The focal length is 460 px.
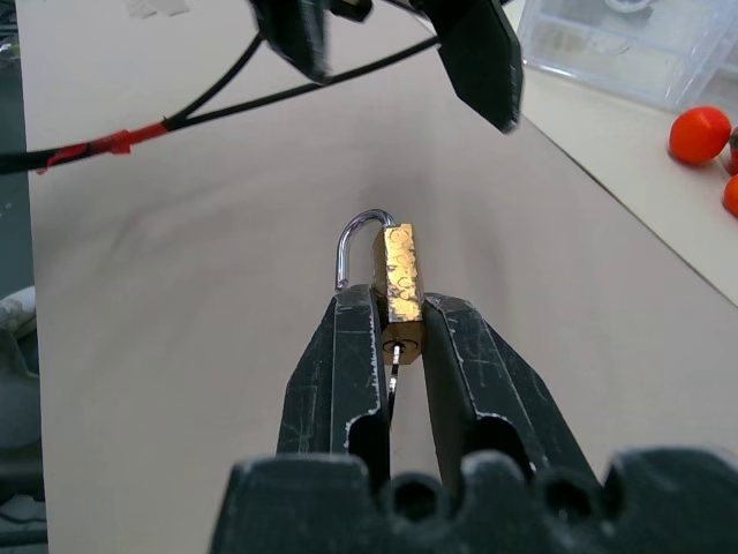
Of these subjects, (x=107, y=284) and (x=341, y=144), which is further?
(x=341, y=144)

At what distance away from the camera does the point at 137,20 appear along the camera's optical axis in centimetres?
45.8

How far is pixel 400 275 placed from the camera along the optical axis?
9.7 cm

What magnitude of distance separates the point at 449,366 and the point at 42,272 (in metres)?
0.274

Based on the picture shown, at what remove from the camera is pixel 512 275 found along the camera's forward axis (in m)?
0.280

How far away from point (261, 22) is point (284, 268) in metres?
0.152

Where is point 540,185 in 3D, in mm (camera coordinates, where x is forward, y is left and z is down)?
(337, -128, -66)

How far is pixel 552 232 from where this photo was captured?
1.007 feet

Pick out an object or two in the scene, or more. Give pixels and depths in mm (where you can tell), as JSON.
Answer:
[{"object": "key", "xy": [393, 389]}, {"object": "small brass padlock", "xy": [398, 274], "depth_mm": 97}]

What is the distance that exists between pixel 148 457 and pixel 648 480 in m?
0.210

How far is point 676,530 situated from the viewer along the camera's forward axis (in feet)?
0.144

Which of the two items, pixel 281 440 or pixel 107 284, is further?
pixel 107 284

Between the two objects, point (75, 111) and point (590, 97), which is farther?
point (590, 97)

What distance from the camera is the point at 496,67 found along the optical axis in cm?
16.2

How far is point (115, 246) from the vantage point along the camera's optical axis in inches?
10.85

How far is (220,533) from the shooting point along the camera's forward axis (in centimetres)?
4.8

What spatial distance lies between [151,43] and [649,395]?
19.47 inches

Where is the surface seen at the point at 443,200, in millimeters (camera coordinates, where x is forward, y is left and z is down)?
(319, -53, -52)
